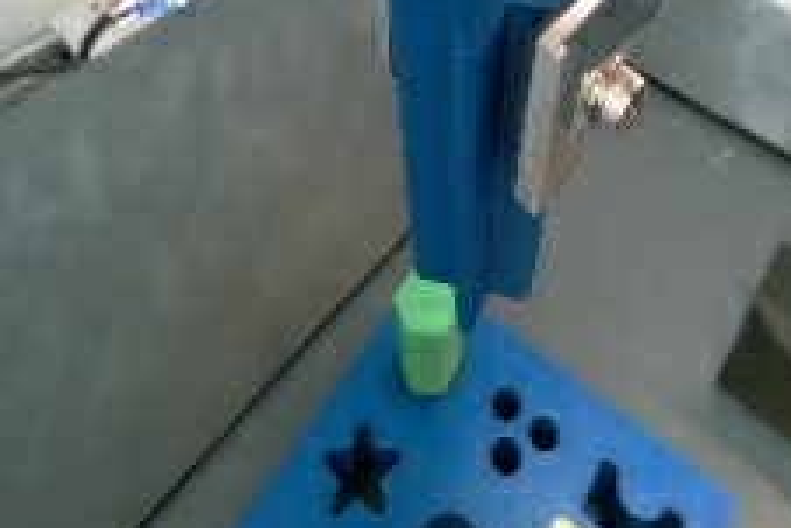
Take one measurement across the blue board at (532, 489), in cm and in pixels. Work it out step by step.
Real size ≈ 26.4 cm
Edge pixels: (267, 489), (719, 489)
Size in the image = 719 - 267 = 452 px
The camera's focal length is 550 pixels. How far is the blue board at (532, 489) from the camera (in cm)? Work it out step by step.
Depth = focal length · real size / size in the image = 550 · 26.4 / 452 = 32.1 cm
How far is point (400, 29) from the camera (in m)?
0.135
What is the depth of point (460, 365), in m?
0.357
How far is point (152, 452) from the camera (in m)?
0.359
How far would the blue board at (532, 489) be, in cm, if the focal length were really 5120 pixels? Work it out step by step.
Depth = focal length · real size / size in the image = 5120 · 26.4 / 452 = 299.0 cm
